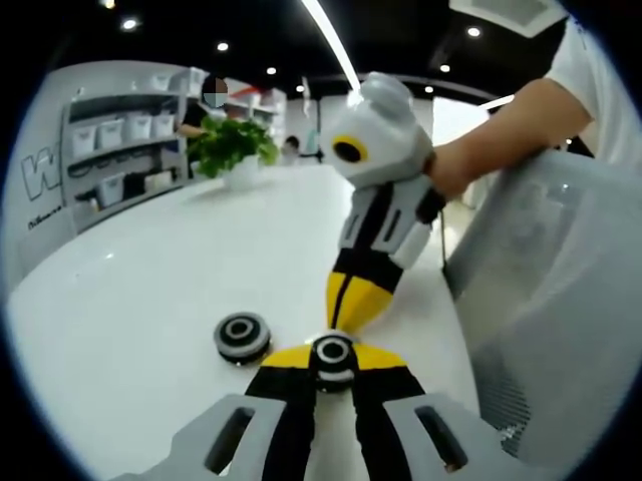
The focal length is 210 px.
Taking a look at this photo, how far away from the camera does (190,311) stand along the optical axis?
0.168m

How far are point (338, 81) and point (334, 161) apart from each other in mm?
5613

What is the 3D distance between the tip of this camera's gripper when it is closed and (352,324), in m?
0.027

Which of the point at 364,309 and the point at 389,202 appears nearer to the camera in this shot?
the point at 364,309

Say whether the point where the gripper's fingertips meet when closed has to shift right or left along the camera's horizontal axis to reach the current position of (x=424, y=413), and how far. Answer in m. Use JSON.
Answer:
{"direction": "right", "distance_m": 0.027}

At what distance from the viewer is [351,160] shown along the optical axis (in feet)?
0.493

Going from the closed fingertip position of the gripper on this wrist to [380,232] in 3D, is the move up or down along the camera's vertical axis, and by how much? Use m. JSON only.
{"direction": "up", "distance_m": 0.068}

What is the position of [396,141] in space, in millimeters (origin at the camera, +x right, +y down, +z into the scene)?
(45, -69, 124)

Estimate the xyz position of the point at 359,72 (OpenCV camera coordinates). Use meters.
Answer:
(0.669, -3.673, 3.380)

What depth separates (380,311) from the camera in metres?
0.142

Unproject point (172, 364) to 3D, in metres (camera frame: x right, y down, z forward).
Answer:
(-0.119, 0.091, 0.112)

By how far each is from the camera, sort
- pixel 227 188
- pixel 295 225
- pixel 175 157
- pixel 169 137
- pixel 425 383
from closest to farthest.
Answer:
pixel 425 383, pixel 295 225, pixel 227 188, pixel 169 137, pixel 175 157

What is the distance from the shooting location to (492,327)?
13.8 cm

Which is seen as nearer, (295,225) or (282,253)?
(282,253)

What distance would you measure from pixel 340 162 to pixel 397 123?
2.15 inches

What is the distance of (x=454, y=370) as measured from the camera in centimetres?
11.4

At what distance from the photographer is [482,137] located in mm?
156

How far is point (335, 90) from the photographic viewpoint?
435.0 cm

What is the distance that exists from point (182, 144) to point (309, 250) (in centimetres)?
225.9

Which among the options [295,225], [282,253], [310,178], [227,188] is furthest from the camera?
[310,178]

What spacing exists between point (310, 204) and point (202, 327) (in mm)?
392

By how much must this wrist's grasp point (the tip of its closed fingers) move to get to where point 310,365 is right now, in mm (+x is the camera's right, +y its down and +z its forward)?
(-12, 0, -23)

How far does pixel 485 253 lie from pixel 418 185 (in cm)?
12.9

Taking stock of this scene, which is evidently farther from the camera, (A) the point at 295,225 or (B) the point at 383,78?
(A) the point at 295,225

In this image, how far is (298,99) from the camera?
439.0cm

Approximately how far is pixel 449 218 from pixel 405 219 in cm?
342.9

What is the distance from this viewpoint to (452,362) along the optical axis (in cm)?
12.1
